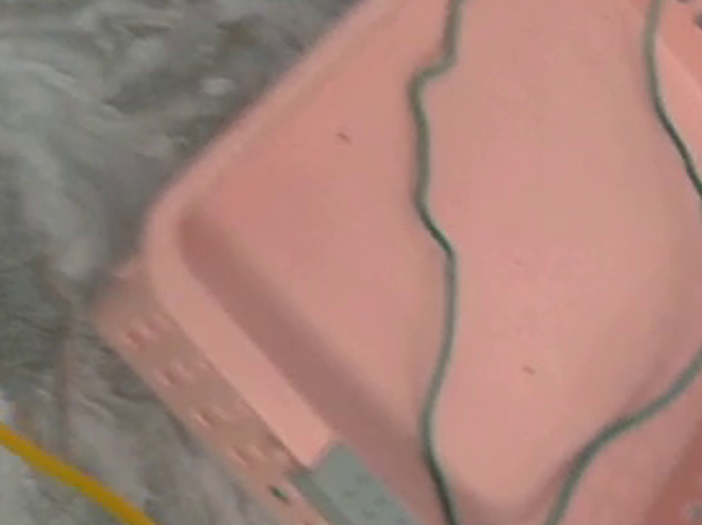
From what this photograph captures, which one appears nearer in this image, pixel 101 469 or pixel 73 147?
pixel 101 469

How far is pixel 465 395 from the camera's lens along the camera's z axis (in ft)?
1.128

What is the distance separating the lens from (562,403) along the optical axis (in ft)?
1.193

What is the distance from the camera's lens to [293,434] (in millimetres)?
218

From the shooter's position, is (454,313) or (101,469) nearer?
(101,469)

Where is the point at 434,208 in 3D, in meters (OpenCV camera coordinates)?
(0.028, -0.018, 0.358)

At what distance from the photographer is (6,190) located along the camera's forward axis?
28.3 cm

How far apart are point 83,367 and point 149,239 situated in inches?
3.39

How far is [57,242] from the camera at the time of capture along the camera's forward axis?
0.941 feet

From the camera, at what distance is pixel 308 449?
0.718 ft

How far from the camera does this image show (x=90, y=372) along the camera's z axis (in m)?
0.282

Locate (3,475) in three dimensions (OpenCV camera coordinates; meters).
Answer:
(-0.094, 0.058, 0.261)

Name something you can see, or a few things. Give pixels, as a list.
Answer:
- pink basket (249, 421)

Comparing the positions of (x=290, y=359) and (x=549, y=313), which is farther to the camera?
(x=549, y=313)

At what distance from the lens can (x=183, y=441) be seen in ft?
0.955

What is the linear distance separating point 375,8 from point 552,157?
0.152 metres

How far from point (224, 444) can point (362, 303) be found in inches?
3.03

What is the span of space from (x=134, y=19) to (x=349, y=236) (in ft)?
0.325
